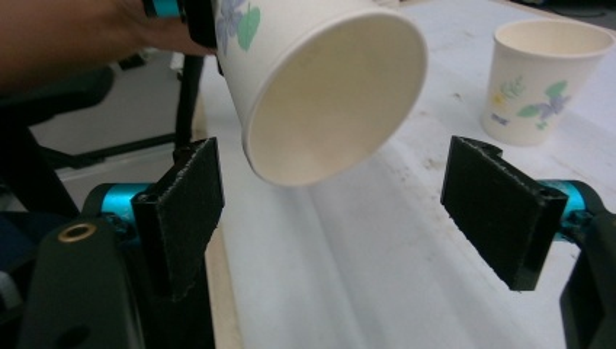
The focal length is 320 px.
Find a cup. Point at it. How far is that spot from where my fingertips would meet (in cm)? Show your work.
Where the fingertips would meet: at (332, 192), depth ≈ 11.2 cm
Cup: at (533, 58), depth ≈ 21.2 cm
Forward = object depth - fingertip depth = 21.2 - 11.2 = 10.0 cm
Right of the fingertips ≈ 14.4 cm
Down from the fingertips ≈ -8.4 cm
Distance = √(forward² + right² + down²) = √(10.0² + 14.4² + (-8.4)²) = 19.4 cm
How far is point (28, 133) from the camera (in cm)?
38.4
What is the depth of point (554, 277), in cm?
17.9
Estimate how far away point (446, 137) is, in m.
0.281
